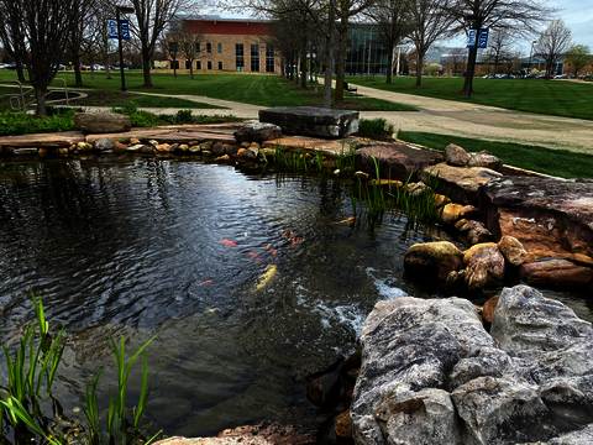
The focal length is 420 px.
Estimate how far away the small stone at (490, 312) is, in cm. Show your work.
Endpoints: (496, 294), (486, 325)
Physical span ≈ 25.5 cm
Span in the image = √((496 - 486)² + (325 - 294)²) = 33 px
Distance = focal length · physical span / span in the image = 420 · 25.5 / 33 = 324.5 cm
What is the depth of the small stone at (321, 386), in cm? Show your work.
Endpoints: (325, 373), (325, 406)
Physical span ≈ 21.7 cm
Span in the image = 406 - 373 = 33 px
Distance = focal length · physical span / span in the image = 420 · 21.7 / 33 = 276.2 cm
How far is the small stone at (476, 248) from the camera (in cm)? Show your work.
Endpoints: (463, 262), (496, 243)
Physical span ≈ 42.5 cm
Span in the image = √((496 - 463)² + (262 - 243)²) = 38 px
Distance = focal length · physical span / span in the image = 420 · 42.5 / 38 = 469.7 cm
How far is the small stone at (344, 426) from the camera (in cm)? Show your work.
Endpoints: (345, 410), (348, 440)
Physical span ≈ 16.7 cm
Span in the image = √((348 - 345)² + (440 - 410)²) = 30 px
Distance = focal length · physical span / span in the image = 420 · 16.7 / 30 = 233.8 cm
